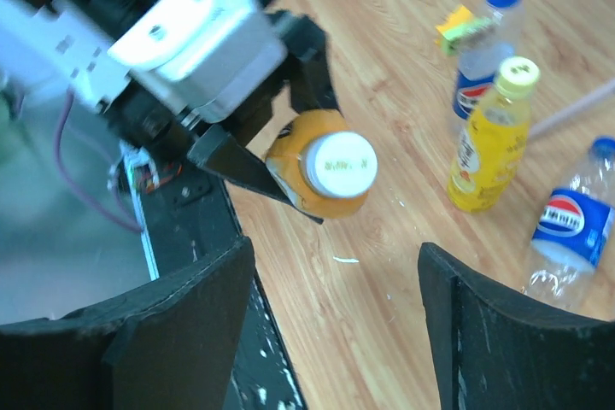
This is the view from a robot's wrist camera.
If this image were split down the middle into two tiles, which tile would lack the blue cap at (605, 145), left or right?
Left
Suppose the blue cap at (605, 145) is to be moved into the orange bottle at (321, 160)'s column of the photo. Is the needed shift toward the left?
Yes
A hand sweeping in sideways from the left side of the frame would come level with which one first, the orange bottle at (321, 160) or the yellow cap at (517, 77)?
The orange bottle
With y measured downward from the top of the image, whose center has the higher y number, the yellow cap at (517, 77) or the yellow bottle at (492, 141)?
The yellow bottle
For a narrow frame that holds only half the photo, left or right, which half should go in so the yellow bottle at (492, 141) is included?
Right
